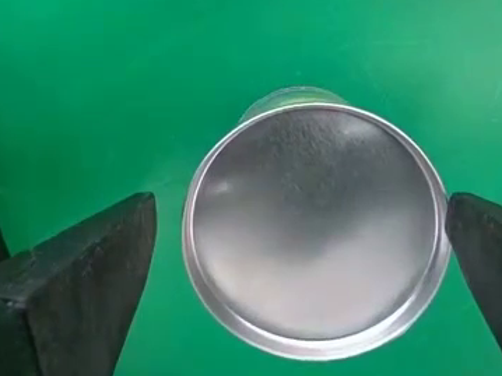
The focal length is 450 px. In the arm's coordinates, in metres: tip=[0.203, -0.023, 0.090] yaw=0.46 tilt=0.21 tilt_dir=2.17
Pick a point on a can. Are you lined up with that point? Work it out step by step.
Can: pixel (318, 245)
Where the gripper would land: (303, 197)
Gap right in the picture: about 0.004 m
Gap up in the picture: about -0.013 m
Picture right, in the arm's axes = (cos(yaw), sin(yaw)) = (cos(0.46), sin(0.46)) = (0.896, 0.444)
Picture up, in the arm's axes = (-sin(yaw), cos(yaw)) = (-0.444, 0.896)
Move = gap right * picture right + gap up * picture up = 0.004 * (0.896, 0.444) + (-0.013) * (-0.444, 0.896) = (0.009, -0.010) m
Target = tip + move = (0.203, -0.023) + (0.009, -0.010) = (0.212, -0.033) m
Length of the move = sqrt(0.009^2 + (-0.010)^2) = 0.013 m
Lined up (within 0.02 m)? 0.013 < 0.02, so yes
